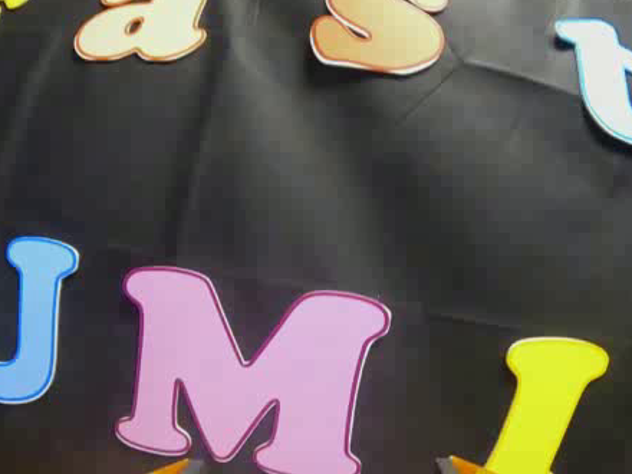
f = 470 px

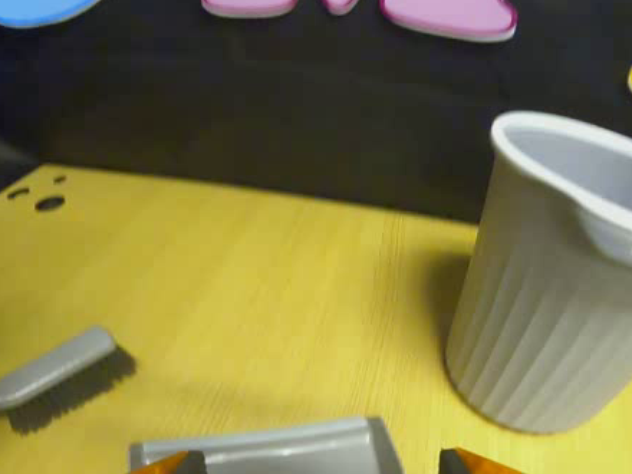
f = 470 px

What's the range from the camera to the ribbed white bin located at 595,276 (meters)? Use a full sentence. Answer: The image puts the ribbed white bin located at 595,276 at a depth of 0.226m.
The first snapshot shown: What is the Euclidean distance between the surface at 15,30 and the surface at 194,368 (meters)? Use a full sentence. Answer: Measured point to point, the surface at 15,30 and the surface at 194,368 are 0.649m apart.
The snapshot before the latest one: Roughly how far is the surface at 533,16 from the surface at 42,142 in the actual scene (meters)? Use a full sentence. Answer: Taking depth into account, the surface at 533,16 and the surface at 42,142 are 0.758m apart.
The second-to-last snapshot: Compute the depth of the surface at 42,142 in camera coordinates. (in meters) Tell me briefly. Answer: The depth at the surface at 42,142 is 0.553m.
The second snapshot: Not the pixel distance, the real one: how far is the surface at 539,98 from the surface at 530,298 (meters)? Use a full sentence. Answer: Measured point to point, the surface at 539,98 and the surface at 530,298 are 0.335m apart.
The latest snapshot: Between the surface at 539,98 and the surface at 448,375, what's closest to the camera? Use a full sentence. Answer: Of the surface at 539,98 and the surface at 448,375, the one in front from the camera's view is the surface at 448,375.
